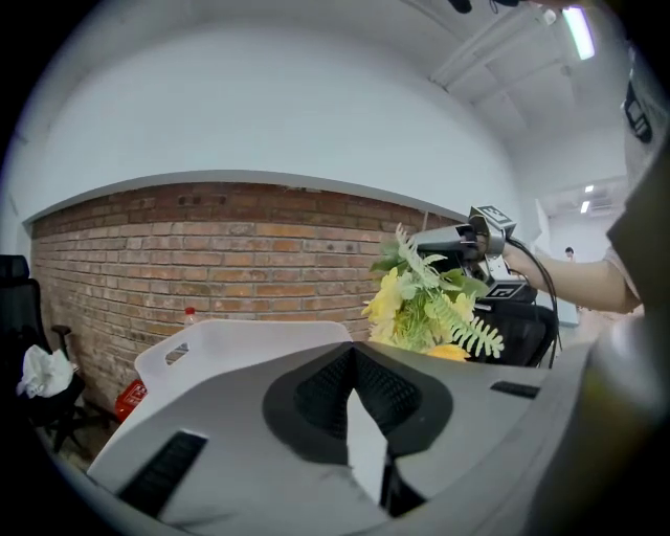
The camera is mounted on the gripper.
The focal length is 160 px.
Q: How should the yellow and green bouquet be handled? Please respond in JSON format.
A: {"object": "bouquet", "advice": "Grip it gently by the stems and avoid squeezing or crushing the petals and leaves."}
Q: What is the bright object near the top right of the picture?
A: It is a ceiling light.
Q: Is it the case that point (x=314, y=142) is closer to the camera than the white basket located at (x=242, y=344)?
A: No
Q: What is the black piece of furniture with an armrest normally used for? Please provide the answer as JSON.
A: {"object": "office chair", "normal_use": "sitting on, typically while working at a desk"}
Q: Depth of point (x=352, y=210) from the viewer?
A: 26.8 inches
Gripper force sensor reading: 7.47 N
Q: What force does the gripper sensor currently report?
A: The reported force is 7.47 N.
